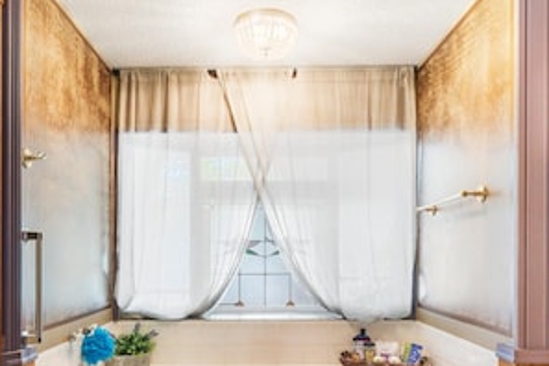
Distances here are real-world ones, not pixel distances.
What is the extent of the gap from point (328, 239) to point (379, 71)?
37.5 inches

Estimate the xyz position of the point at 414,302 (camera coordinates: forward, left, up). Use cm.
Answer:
(297, -77, -66)

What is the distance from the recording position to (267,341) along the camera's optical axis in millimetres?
2952

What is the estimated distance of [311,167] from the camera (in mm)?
3042

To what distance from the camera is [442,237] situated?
266 cm

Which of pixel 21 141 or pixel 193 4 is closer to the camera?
pixel 21 141

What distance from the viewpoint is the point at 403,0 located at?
2355 millimetres

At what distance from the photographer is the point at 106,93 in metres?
3.02

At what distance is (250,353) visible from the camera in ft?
9.64

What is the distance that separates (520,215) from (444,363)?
981 millimetres

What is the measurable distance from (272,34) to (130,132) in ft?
3.59

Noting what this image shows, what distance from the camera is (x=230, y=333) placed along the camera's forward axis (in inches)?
116

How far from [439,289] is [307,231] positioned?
750 mm

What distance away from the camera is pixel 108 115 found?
303 cm

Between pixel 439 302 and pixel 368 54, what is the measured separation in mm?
1297

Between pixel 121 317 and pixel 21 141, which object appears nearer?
pixel 21 141

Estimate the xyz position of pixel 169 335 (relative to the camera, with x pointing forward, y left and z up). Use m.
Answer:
(2.95, 0.58, -0.85)

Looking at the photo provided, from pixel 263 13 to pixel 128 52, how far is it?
883mm

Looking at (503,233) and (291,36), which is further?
(291,36)

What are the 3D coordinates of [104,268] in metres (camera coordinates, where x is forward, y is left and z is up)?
(2.87, 0.90, -0.46)

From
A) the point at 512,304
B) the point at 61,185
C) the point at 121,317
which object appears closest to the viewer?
the point at 512,304

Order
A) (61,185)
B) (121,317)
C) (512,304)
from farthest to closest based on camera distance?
(121,317)
(61,185)
(512,304)

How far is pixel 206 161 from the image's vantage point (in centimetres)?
305
